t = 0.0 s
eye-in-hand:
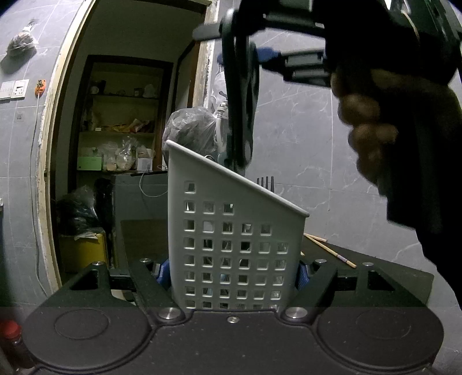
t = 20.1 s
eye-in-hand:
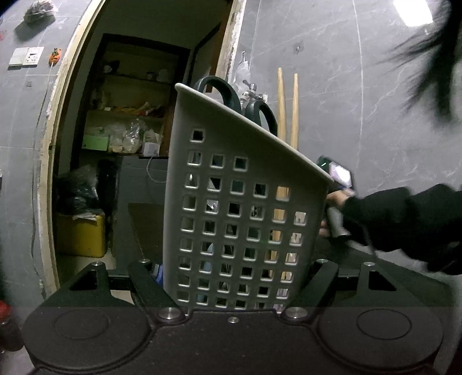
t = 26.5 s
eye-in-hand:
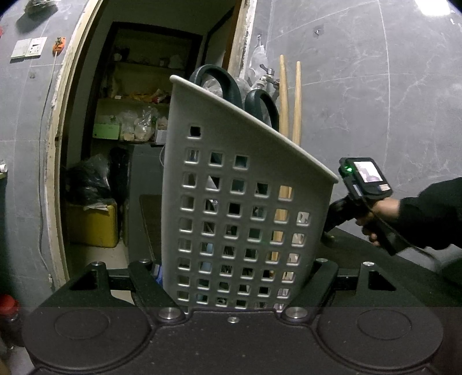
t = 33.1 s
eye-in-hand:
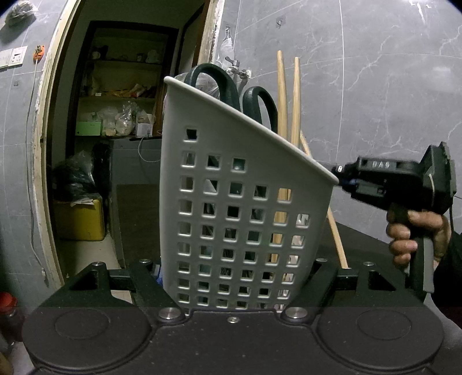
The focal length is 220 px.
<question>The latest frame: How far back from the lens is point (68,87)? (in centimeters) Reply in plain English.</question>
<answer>Its depth is about 131.9 cm.</answer>
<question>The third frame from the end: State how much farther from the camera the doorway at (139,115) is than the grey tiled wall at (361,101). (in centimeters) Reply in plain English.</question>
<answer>Roughly 133.3 cm.</answer>
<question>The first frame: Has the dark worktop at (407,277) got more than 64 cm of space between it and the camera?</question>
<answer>No</answer>
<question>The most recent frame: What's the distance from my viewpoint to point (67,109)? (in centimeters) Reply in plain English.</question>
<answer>Point (67,109) sits about 138.5 cm away.</answer>
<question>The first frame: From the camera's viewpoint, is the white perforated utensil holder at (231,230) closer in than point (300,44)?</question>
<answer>Yes</answer>
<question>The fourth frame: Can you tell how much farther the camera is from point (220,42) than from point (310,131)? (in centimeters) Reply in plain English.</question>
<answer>Point (220,42) is 26.3 cm farther back.</answer>
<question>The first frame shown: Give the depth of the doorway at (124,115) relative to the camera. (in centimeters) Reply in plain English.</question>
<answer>It's 183.0 cm away.</answer>
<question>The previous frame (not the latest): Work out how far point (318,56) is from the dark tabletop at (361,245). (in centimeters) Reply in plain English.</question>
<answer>Just about 61.5 cm.</answer>
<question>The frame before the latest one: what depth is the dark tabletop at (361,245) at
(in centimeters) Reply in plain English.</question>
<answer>I'd estimate 42.4 cm.</answer>
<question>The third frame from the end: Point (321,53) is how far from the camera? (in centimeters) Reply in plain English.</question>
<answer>Close to 57.1 cm.</answer>
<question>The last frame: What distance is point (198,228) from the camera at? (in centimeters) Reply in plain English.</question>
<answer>It's 9.3 cm away.</answer>
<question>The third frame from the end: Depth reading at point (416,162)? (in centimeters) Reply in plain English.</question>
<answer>Roughly 34.9 cm.</answer>
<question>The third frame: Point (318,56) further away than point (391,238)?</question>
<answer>Yes</answer>
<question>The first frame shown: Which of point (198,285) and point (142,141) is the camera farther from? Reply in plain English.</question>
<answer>Point (142,141) is more distant.</answer>
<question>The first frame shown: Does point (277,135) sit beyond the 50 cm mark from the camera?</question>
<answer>Yes</answer>
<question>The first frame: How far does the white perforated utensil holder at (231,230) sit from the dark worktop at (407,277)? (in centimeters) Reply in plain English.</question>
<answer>They're about 39.3 cm apart.</answer>
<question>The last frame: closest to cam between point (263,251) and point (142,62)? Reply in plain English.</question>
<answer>Point (263,251), it seems.</answer>
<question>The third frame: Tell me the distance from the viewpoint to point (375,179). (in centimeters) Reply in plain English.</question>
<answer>32.1 cm from the camera.</answer>
